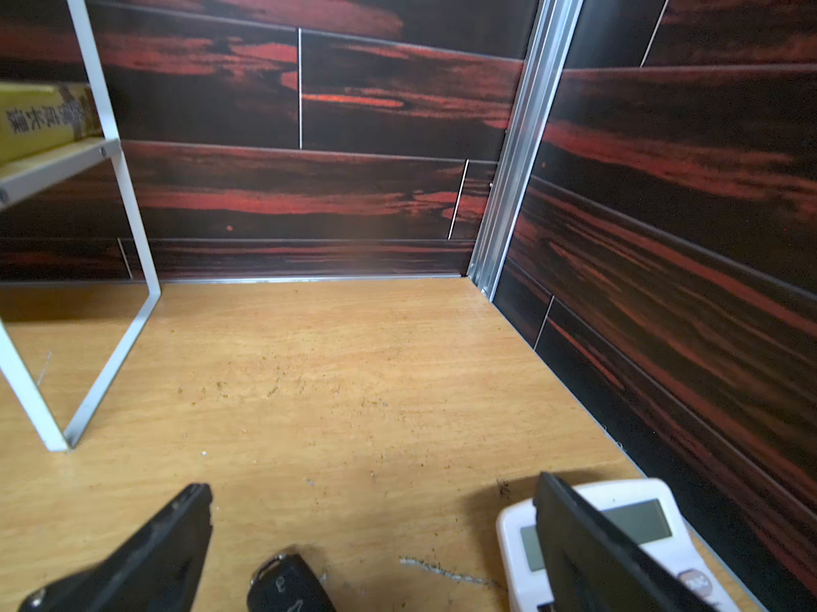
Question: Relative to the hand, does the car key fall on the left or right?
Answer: left

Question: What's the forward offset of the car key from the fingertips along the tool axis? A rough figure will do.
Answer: roughly 0.03 m

